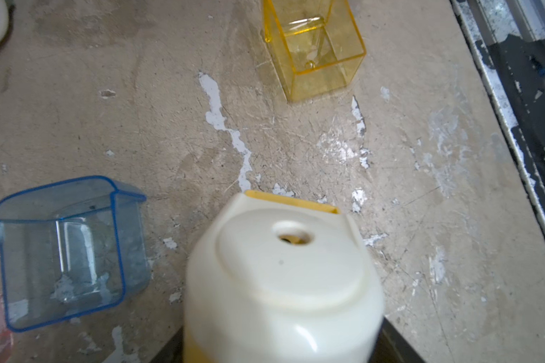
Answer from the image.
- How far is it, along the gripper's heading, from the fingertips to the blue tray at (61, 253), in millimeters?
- The blue tray at (61, 253) is 42 mm ahead.
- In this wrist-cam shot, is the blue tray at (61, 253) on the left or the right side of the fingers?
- My answer: left.
